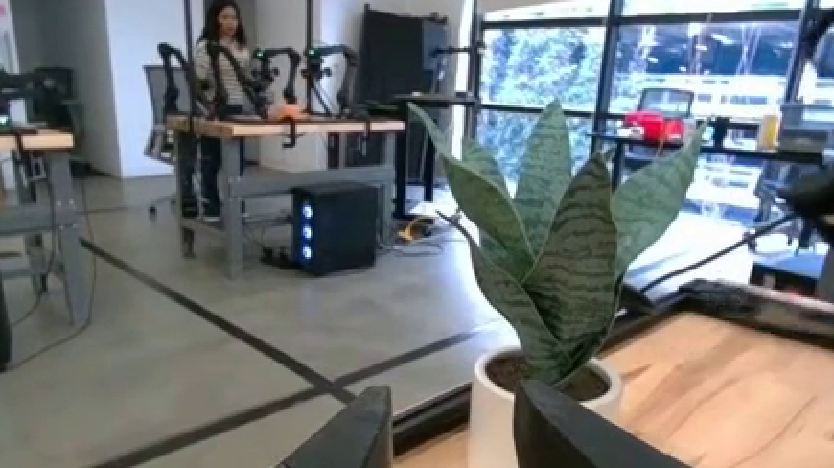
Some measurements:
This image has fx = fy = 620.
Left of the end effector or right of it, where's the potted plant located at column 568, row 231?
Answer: The potted plant located at column 568, row 231? right.
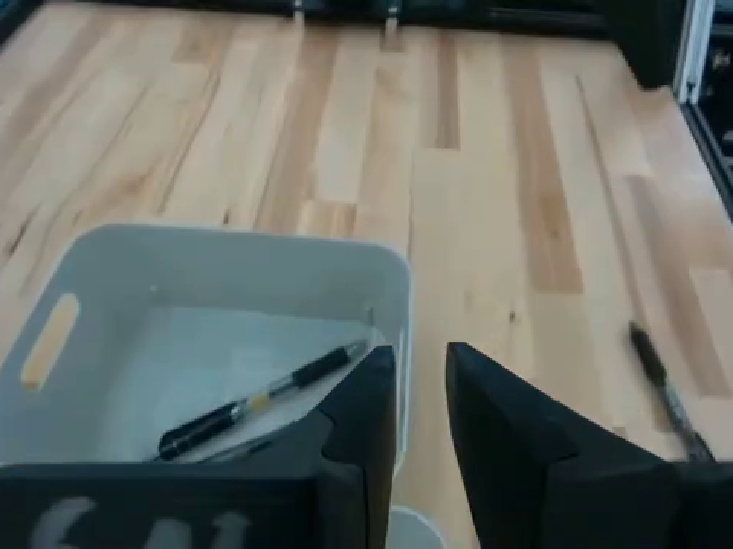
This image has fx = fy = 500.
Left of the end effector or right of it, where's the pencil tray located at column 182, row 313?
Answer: The pencil tray located at column 182, row 313? left.
